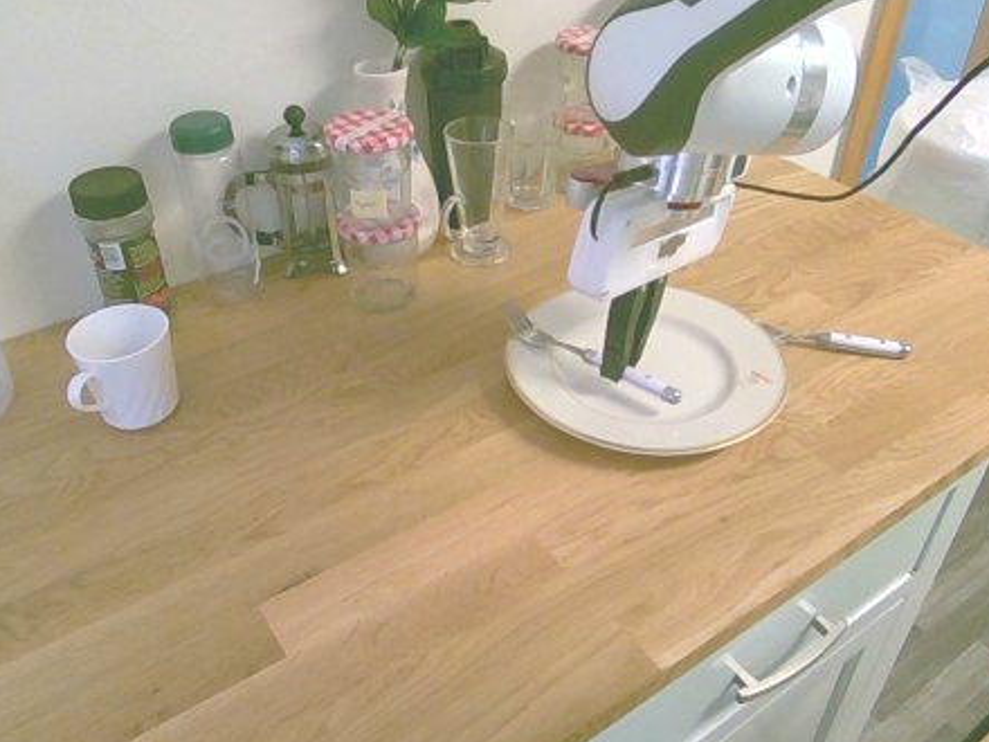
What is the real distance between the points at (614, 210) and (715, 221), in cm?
16.8
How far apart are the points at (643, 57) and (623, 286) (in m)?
0.208
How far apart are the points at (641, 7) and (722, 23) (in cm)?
6.6
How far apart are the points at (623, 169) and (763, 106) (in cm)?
15.6
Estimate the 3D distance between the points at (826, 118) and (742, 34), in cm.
13.0
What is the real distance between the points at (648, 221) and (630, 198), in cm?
2.6
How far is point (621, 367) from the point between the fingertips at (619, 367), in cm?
1.3
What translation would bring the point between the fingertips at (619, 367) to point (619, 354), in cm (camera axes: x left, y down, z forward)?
0.3, -1.2, -1.8
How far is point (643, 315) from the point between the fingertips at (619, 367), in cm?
5.5
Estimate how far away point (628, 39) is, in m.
0.523
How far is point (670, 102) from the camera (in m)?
0.511
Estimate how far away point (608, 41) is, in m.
0.538
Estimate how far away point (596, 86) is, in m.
0.549
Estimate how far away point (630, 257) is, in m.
0.670
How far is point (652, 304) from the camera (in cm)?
75.5
